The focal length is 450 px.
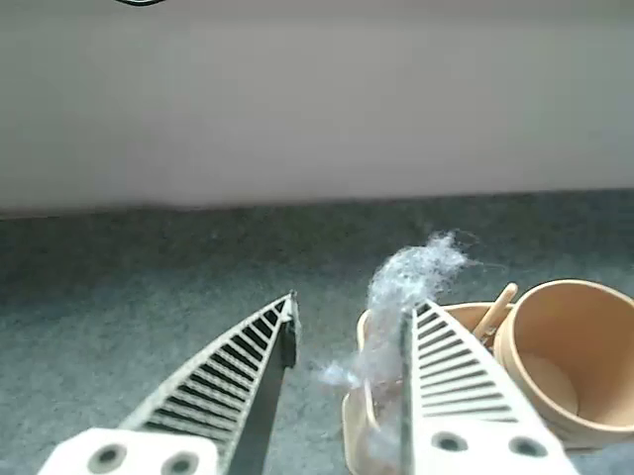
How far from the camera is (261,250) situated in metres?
0.47

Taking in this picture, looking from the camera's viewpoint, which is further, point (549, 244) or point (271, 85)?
point (549, 244)

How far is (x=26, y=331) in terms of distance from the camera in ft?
1.34

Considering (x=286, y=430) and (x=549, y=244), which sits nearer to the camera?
(x=286, y=430)

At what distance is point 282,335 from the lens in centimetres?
12.4

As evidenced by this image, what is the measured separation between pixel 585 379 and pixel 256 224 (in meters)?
0.34

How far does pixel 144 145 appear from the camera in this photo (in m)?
0.43

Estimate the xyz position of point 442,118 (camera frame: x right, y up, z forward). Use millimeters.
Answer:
(120, 114, 426)

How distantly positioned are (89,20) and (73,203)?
0.741 ft

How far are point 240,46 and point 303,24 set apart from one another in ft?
0.17

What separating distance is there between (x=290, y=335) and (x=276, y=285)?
0.32m

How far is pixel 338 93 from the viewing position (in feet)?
1.30

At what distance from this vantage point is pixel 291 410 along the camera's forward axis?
1.218ft

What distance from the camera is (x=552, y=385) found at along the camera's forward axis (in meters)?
0.26

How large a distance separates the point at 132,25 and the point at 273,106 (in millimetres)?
127

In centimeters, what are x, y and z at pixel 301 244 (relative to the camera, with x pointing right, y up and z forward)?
(-1.6, -0.8, 47.2)

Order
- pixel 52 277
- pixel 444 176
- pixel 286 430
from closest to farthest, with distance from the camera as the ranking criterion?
1. pixel 286 430
2. pixel 52 277
3. pixel 444 176

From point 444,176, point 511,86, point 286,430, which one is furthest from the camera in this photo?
point 444,176

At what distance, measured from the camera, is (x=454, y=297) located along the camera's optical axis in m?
0.44

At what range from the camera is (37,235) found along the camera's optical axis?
472 millimetres

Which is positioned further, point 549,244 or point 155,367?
point 549,244

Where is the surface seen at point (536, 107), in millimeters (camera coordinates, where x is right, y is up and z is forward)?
(206, 122, 420)

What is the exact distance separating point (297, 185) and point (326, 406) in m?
0.23
